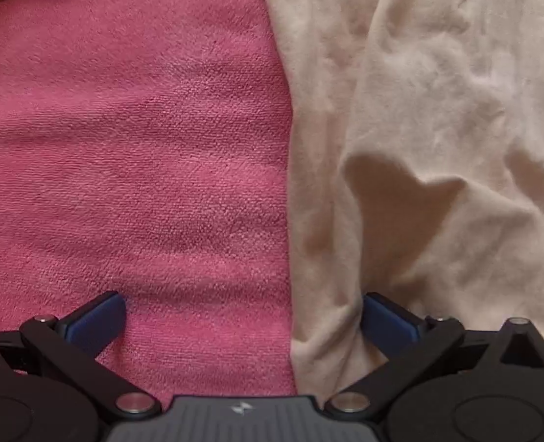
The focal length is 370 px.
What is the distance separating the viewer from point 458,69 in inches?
5.87

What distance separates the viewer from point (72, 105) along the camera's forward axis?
5.74 inches

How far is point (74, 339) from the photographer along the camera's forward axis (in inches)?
3.66

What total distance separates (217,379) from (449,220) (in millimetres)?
120

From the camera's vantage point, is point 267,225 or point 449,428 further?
point 267,225

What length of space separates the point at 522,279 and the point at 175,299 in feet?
0.537

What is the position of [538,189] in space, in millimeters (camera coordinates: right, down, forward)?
(135, -14, 148)

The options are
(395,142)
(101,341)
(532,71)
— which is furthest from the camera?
(532,71)

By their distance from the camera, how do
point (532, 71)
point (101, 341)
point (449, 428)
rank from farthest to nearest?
point (532, 71)
point (101, 341)
point (449, 428)

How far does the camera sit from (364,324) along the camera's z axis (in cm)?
13.6

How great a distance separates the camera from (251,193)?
0.151 m

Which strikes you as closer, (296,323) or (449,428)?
(449,428)

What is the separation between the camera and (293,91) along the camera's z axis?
0.460 feet

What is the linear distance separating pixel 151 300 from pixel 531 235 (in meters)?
0.181

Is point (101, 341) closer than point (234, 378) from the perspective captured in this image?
Yes

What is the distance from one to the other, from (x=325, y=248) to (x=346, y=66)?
0.259 feet

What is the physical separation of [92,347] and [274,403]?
0.073 metres

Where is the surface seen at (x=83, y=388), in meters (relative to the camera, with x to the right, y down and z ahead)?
(-0.037, 0.035, 0.062)

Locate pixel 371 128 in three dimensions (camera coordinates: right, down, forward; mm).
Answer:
(40, -36, 138)

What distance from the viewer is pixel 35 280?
0.141 meters

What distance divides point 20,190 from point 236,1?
138 mm

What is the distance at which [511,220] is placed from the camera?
0.484 feet

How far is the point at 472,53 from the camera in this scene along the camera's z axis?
15.2 cm
